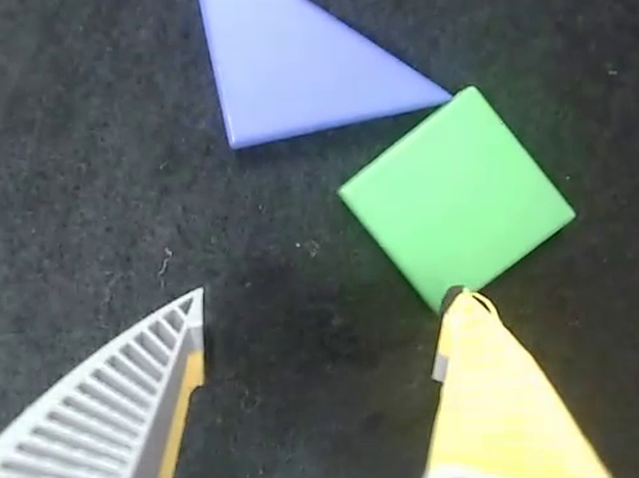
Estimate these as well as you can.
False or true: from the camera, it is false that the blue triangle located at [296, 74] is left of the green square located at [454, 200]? false
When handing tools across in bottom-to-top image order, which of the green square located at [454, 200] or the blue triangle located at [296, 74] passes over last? the blue triangle
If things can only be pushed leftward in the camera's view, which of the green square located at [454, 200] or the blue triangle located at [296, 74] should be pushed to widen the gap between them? the blue triangle
